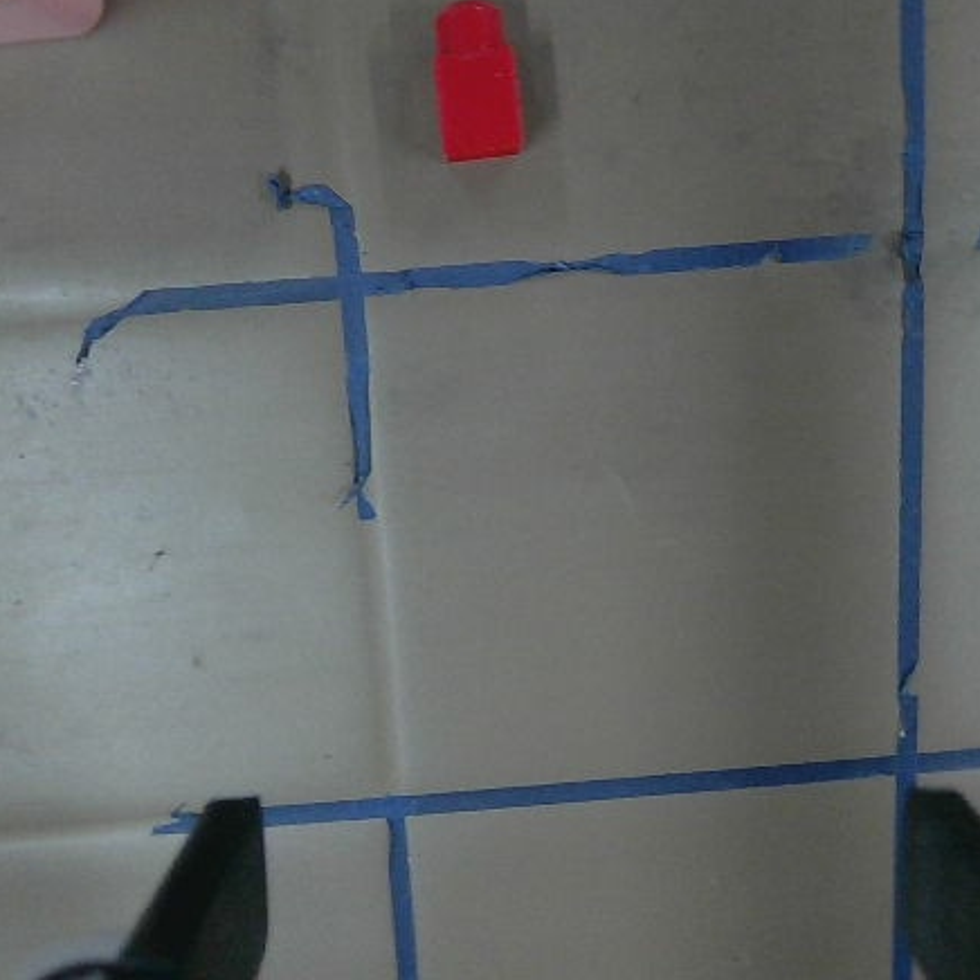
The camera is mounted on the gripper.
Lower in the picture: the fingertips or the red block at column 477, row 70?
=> the fingertips
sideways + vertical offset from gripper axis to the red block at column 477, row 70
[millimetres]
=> left by 21, up by 171
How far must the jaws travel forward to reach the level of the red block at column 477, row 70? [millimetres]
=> 256
